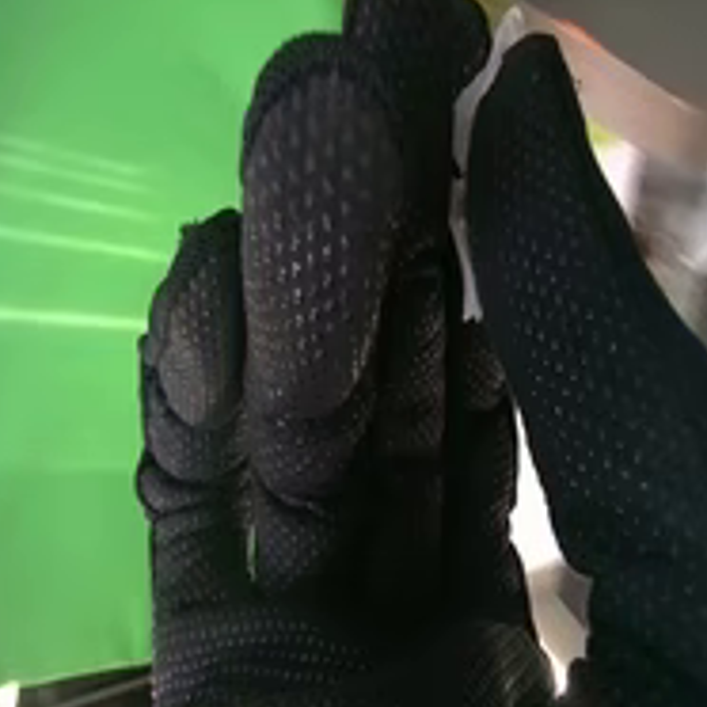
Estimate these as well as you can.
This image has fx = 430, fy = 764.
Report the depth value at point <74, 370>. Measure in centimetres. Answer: 100.6 centimetres
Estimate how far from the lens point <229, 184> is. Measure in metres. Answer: 1.047 metres
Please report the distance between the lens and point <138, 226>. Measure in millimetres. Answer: 979 millimetres
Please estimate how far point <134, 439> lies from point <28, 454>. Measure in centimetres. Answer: 23.2 centimetres
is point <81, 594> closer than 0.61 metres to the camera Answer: Nope
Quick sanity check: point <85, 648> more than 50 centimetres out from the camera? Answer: Yep
